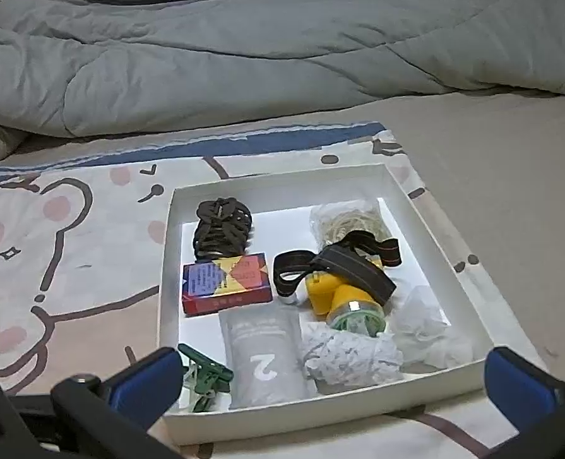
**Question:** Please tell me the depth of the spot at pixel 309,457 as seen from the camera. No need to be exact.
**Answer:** around 33 cm

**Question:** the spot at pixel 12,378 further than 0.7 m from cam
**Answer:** no

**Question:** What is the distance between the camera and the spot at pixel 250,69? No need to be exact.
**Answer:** around 81 cm

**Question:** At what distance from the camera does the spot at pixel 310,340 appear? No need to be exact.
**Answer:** around 37 cm

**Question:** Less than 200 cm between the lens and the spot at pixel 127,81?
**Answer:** yes

